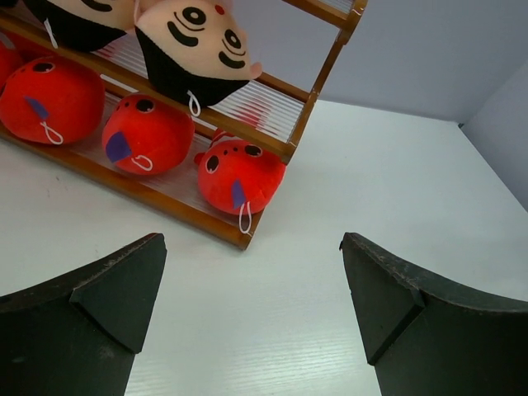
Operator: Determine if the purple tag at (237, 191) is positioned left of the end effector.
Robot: yes
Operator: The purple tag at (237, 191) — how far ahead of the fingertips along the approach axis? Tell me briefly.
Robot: The purple tag at (237, 191) is 7 inches ahead.
